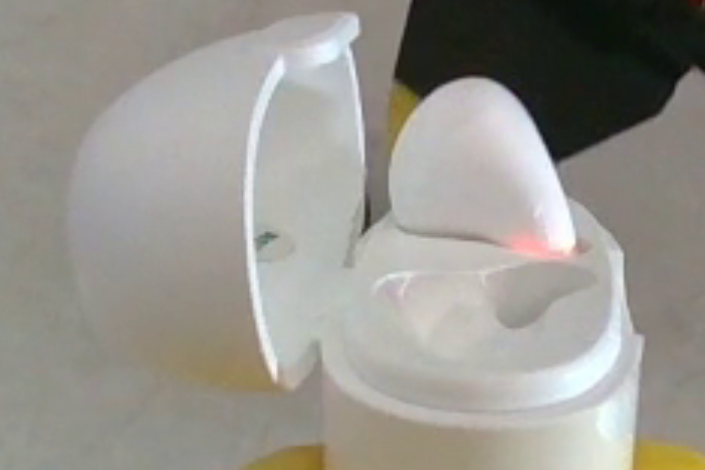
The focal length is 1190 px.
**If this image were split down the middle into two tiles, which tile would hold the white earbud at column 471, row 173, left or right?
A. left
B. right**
B. right

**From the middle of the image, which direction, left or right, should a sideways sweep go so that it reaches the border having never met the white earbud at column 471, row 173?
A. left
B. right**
A. left

